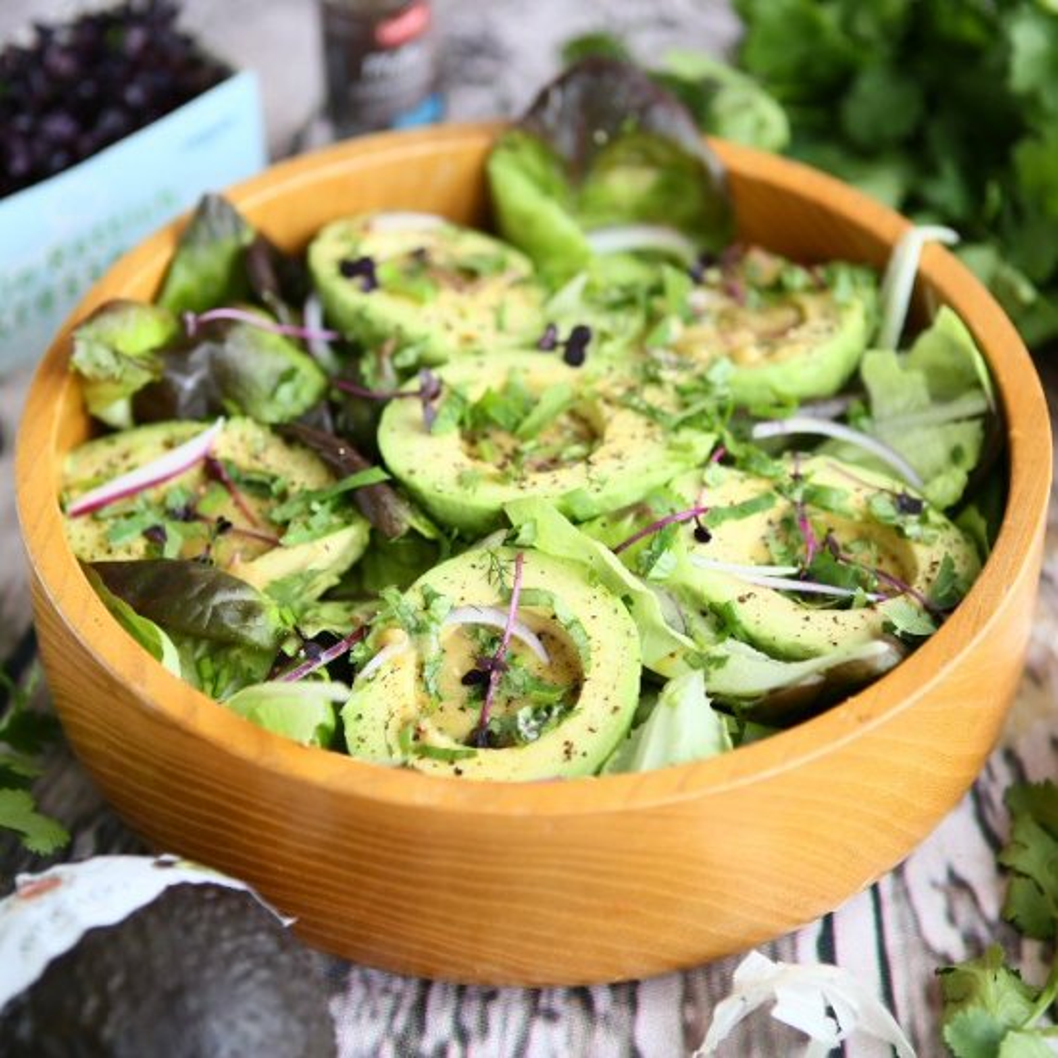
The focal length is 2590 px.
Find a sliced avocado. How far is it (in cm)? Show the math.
Position in the image: (529, 441)
Endpoints: (379, 441), (710, 445)
Apparent size = sqrt((710 - 379)^2 + (445 - 441)^2) = 331 px
Actual size ≈ 8.9 cm
Depth = focal length * actual size / apparent size = 2590 * 8.9 / 331 = 69.6 cm
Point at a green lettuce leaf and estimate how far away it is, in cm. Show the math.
Position in the image: (604, 168)
Endpoints: (489, 177), (714, 158)
Apparent size = sqrt((714 - 489)^2 + (177 - 158)^2) = 226 px
Actual size ≈ 6.9 cm
Depth = focal length * actual size / apparent size = 2590 * 6.9 / 226 = 79.1 cm
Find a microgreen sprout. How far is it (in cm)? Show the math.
Position in the image: (501, 653)
Endpoints: (479, 747), (522, 553)
Apparent size = sqrt((522 - 479)^2 + (747 - 553)^2) = 199 px
Actual size ≈ 4.9 cm
Depth = focal length * actual size / apparent size = 2590 * 4.9 / 199 = 63.8 cm
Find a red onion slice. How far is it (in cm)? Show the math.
Position in the image: (780, 581)
Endpoints: (691, 560), (883, 601)
Apparent size = sqrt((883 - 691)^2 + (601 - 560)^2) = 196 px
Actual size ≈ 5.1 cm
Depth = focal length * actual size / apparent size = 2590 * 5.1 / 196 = 67.4 cm
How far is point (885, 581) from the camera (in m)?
0.668
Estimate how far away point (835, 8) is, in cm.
88.6
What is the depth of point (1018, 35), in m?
0.818
